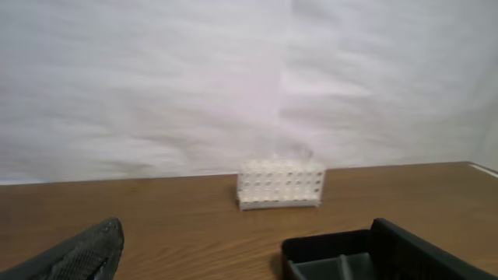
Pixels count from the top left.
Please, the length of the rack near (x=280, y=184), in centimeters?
I'd say 19.1 cm.

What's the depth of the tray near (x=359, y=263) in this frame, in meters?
Roughly 0.398 m from the viewpoint.

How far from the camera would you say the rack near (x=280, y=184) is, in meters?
Around 0.527 m.

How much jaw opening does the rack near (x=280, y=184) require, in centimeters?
Something like 10.2 cm.

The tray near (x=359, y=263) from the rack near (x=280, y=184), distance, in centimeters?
Around 19.7 cm.

